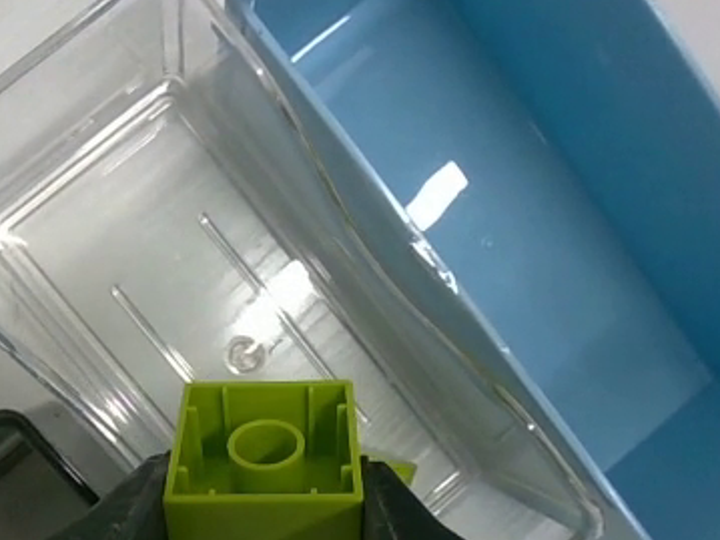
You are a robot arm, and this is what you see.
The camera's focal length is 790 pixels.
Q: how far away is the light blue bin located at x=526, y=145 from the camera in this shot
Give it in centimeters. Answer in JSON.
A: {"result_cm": 23.3}
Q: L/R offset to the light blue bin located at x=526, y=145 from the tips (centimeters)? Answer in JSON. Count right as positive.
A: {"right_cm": 7.4}
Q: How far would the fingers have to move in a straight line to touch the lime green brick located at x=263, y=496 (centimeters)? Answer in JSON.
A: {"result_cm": 1.9}
